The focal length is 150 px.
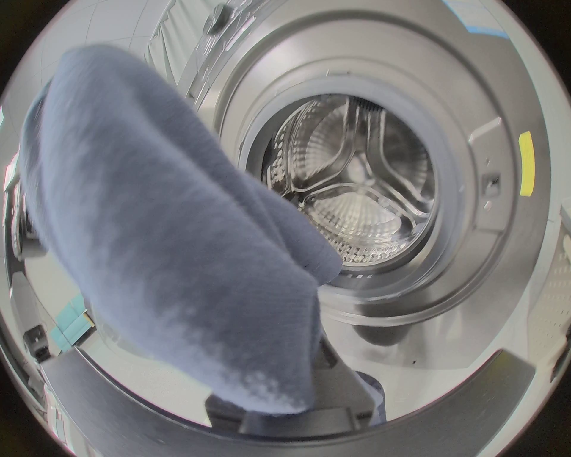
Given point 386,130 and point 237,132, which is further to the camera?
point 386,130

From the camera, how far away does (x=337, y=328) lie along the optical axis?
1.011ft

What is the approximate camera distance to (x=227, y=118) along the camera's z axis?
211 mm

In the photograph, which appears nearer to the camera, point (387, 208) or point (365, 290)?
point (365, 290)

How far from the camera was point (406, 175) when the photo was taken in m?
0.336

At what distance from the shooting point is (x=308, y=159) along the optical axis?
1.587 feet

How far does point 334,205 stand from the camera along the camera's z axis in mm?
508

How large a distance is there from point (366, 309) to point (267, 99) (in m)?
0.360

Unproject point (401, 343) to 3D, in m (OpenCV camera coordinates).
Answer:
(0.232, 0.232, 0.219)

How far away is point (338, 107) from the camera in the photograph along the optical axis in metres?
0.356

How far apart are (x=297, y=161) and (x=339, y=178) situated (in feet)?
0.510

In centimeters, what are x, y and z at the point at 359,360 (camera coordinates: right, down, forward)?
(21.7, 39.1, 34.0)

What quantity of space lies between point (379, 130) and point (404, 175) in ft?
0.446

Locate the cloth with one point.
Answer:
[166,239]

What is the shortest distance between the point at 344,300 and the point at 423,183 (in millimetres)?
374

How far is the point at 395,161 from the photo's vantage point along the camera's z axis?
33.2 centimetres

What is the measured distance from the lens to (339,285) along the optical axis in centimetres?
27.0

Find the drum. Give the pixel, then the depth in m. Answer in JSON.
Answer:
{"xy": [357, 185], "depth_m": 0.431}

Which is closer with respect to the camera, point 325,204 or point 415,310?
point 415,310
